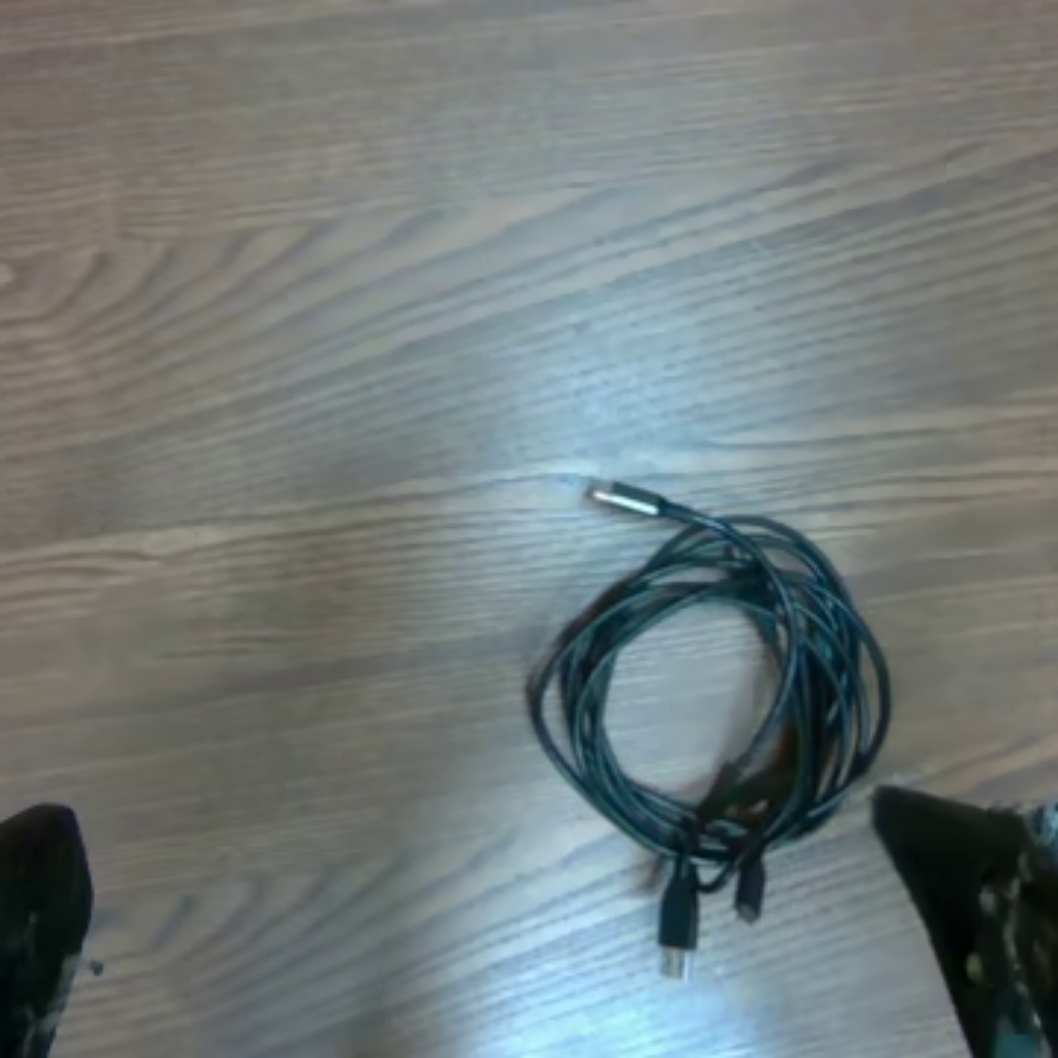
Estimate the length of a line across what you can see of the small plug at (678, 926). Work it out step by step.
True span ≈ 5.5 cm
Edge pixels: (678, 862), (678, 977)
Span in the image = 977 - 862 = 115 px
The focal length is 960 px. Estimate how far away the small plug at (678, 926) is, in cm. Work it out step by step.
Distance = focal length * true span / span in the image = 960 * 5.5 / 115 = 45.9 cm
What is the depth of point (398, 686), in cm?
42.8
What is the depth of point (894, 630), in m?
0.450
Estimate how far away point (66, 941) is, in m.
0.092
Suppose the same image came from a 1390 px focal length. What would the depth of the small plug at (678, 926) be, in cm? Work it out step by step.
Distance = focal length * true span / span in the image = 1390 * 5.5 / 115 = 66.5 cm
